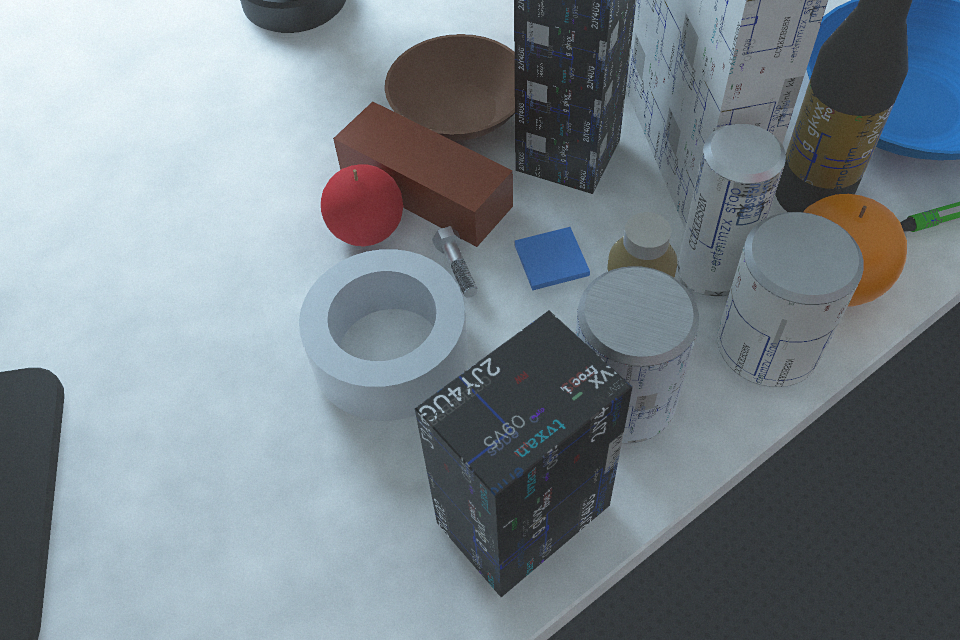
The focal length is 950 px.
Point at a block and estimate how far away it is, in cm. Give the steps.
Pixel: (430, 171)
Endpoints: (344, 128), (505, 214)
Size in pixels = √((505 − 344)² + (214 − 128)²) = 183 px
Physical size ≈ 14.9 cm
Distance from the camera = focal length × physical size / size in pixels = 950 × 14.9 / 183 = 77.3 cm
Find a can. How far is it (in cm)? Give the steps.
Pixel: (728, 204)
Endpoints: (692, 198), (761, 220)
Size in pixels = √((761 − 692)² + (220 − 198)²) = 72 px
Physical size ≈ 4.9 cm
Distance from the camera = focal length × physical size / size in pixels = 950 × 4.9 / 72 = 64.7 cm
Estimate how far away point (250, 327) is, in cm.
72.0
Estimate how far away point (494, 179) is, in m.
0.74
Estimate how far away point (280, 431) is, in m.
0.67
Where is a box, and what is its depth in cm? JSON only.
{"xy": [524, 449], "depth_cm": 48.0}
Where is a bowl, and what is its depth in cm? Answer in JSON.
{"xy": [454, 85], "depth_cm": 85.3}
